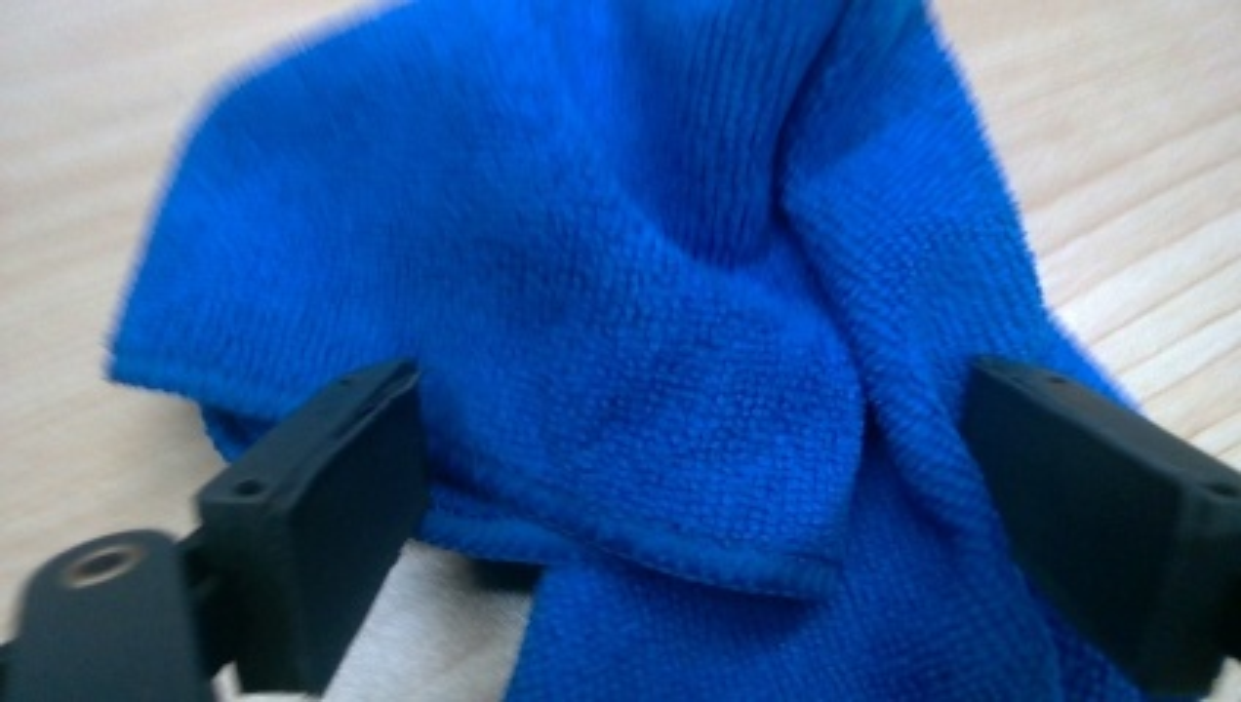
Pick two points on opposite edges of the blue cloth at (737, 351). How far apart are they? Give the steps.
Real size ~ 14.4 cm
Edges: (115, 351), (1075, 351)
Size in the image = 1075 - 115 = 960 px
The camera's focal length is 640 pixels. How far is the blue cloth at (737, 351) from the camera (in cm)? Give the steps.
Depth = focal length * real size / size in the image = 640 * 14.4 / 960 = 9.6 cm
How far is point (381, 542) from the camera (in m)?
0.078
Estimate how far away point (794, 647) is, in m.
0.086
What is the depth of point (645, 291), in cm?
8.8
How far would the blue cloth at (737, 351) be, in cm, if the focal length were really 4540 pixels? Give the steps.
Depth = focal length * real size / size in the image = 4540 * 14.4 / 960 = 68.1 cm
